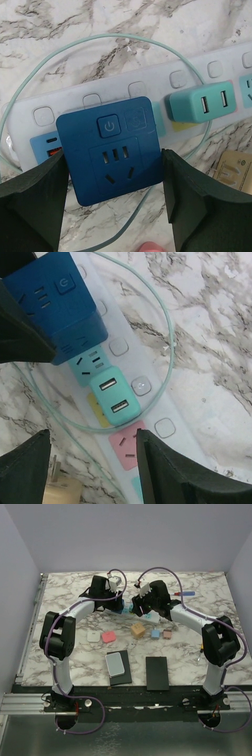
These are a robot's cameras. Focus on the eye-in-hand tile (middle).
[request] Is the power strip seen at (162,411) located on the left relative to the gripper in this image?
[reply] no
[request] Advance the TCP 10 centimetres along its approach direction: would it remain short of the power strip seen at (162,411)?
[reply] no
